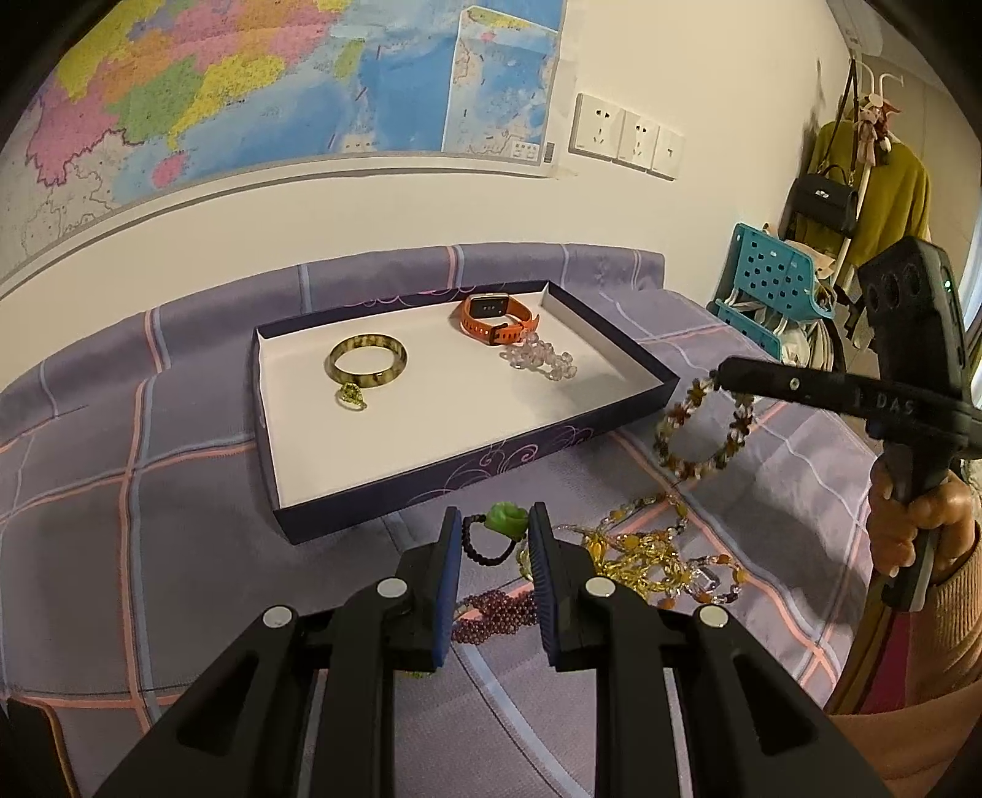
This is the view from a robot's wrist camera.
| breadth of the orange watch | 0.07 m |
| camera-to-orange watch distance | 0.35 m |
